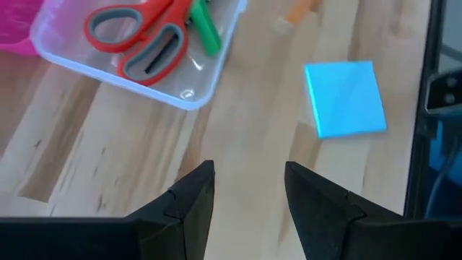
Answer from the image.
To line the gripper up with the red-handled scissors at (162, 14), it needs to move seven centimetres to the left.
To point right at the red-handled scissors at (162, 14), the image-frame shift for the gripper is up.
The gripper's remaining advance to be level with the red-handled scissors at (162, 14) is thirteen centimetres.
